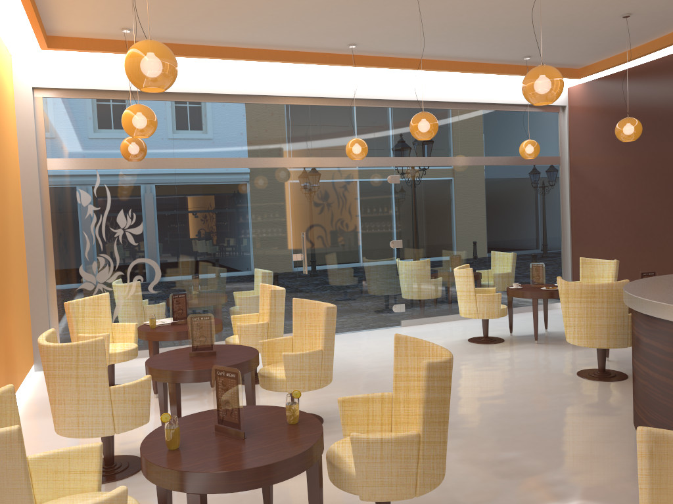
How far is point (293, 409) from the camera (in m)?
2.915
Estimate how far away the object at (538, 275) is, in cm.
787.8
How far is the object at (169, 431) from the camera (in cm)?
267.9
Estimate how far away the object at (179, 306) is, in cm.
618.3
